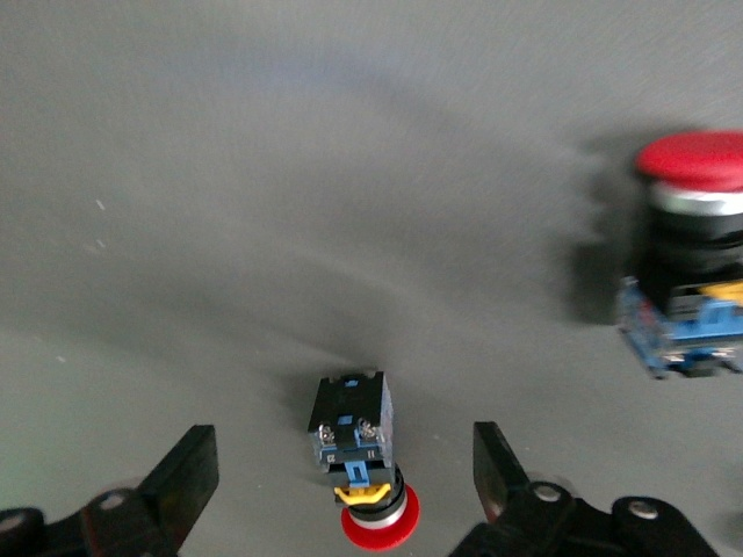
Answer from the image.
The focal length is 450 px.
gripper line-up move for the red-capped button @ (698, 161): right 101 millimetres, up 99 millimetres
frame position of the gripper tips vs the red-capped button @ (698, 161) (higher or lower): lower
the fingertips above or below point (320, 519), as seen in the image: above
